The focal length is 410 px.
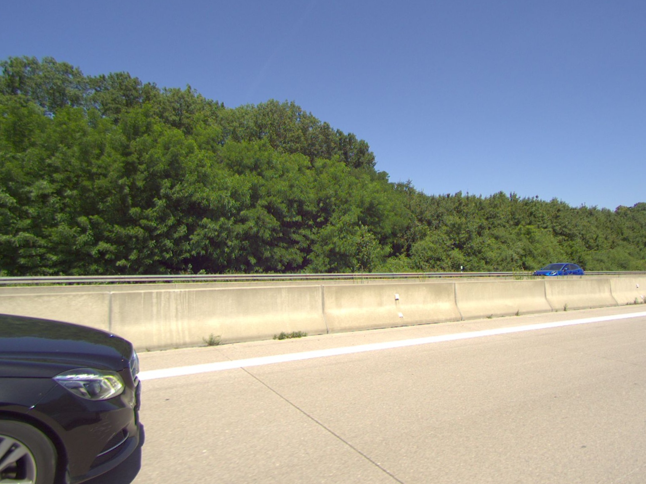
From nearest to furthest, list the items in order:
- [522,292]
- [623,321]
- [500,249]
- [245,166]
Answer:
[623,321]
[522,292]
[245,166]
[500,249]

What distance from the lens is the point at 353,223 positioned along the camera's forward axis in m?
41.2

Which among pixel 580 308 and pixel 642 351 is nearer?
pixel 642 351

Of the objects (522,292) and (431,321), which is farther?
(522,292)

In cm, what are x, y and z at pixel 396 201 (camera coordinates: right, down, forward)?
(861, -453, 4881)

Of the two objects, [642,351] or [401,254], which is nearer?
[642,351]

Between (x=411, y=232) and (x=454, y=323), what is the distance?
40350 mm

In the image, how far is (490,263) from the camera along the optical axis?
148 feet

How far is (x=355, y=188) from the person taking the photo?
44.6 meters

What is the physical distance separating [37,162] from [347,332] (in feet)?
82.7

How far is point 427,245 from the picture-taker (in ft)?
141

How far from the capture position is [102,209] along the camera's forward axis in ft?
84.7

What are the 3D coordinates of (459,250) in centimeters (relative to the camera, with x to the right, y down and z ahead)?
(1433, 87, 4385)

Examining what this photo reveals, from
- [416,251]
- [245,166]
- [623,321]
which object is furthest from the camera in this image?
[416,251]

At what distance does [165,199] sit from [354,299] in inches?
891

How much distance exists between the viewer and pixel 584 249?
187 feet

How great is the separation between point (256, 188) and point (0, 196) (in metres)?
16.3

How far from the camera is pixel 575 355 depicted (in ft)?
19.7

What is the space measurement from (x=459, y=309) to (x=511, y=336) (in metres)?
2.06

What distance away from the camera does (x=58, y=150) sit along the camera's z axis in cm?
2236

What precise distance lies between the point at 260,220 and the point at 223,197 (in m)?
3.51

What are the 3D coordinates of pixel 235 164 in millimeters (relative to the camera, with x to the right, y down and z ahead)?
(-7614, -6497, 35965)

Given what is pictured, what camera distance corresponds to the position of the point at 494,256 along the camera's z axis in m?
45.8
